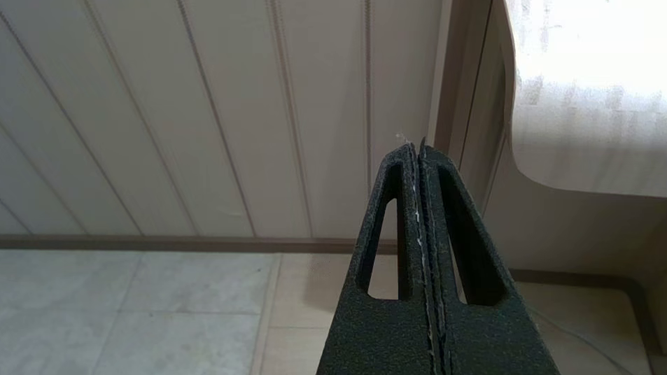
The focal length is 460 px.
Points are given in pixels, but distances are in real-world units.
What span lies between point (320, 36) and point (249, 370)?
596mm

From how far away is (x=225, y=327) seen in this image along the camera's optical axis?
89.9 centimetres

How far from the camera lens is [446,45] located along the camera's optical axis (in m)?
0.54

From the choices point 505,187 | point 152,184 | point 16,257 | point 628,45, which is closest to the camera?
point 628,45

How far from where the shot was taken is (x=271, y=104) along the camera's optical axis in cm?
71.3

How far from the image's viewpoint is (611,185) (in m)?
0.23

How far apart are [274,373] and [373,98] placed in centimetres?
52.1

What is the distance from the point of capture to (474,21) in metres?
0.54

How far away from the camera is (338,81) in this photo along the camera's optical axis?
66.9 cm

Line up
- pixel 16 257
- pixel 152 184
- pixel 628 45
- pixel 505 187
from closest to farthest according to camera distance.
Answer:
pixel 628 45 → pixel 505 187 → pixel 152 184 → pixel 16 257

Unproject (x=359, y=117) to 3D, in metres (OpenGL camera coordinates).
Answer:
(0.042, 0.108, -0.714)

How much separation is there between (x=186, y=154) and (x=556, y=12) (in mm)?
686

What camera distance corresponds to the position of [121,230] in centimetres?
100.2

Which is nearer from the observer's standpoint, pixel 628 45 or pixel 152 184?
pixel 628 45

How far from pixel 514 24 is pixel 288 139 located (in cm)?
55.9

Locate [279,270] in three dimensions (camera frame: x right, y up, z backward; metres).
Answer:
(-0.110, -0.174, -0.973)

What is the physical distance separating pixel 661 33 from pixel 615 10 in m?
0.03

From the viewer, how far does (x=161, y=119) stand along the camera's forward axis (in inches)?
29.79

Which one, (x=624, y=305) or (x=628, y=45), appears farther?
(x=624, y=305)

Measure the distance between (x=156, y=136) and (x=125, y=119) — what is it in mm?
53

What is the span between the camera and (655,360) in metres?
0.81

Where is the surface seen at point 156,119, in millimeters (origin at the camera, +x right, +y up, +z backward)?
(-282, 108, -758)

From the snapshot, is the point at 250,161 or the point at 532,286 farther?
the point at 532,286
